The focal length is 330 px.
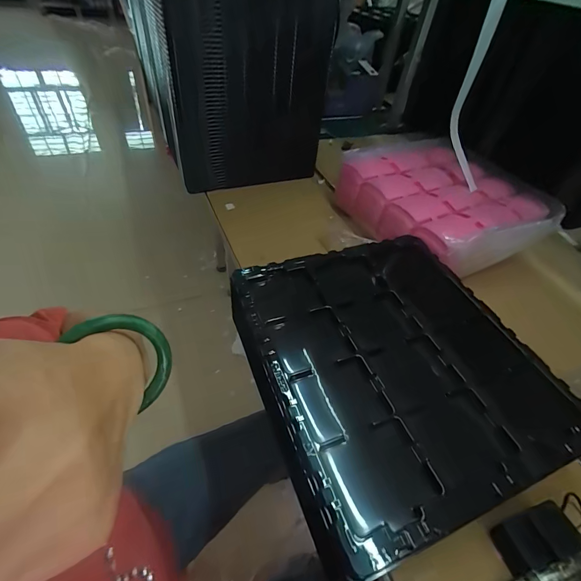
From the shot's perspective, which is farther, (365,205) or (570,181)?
(570,181)

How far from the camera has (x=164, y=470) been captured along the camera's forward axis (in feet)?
1.841

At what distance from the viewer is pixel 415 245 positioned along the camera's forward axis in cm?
55.0

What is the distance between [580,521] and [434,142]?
765 millimetres

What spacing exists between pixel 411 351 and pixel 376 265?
0.153m

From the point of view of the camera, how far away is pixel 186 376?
1247mm

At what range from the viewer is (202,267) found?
1.595 meters

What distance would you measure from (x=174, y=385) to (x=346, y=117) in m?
1.185

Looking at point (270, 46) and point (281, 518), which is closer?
point (270, 46)

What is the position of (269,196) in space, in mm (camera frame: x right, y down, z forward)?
(-55, -241, 847)

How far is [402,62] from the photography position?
1.051 m

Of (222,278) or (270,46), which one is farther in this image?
(222,278)

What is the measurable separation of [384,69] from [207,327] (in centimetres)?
116.3

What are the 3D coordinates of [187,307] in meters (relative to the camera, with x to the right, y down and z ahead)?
(-0.450, 0.074, 1.444)

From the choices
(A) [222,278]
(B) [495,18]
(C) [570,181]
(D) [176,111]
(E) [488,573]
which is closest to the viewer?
(E) [488,573]

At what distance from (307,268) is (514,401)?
31.0 cm

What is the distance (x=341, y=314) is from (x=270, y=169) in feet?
2.401

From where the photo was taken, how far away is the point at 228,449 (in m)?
0.594

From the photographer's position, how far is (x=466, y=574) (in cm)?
35.0

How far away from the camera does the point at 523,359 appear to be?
0.421 meters

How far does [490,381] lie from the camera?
1.325 ft

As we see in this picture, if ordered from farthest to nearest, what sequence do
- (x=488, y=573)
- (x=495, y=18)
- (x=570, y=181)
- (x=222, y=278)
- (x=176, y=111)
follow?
1. (x=222, y=278)
2. (x=176, y=111)
3. (x=570, y=181)
4. (x=495, y=18)
5. (x=488, y=573)

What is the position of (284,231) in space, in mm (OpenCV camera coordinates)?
(-17, -156, 866)
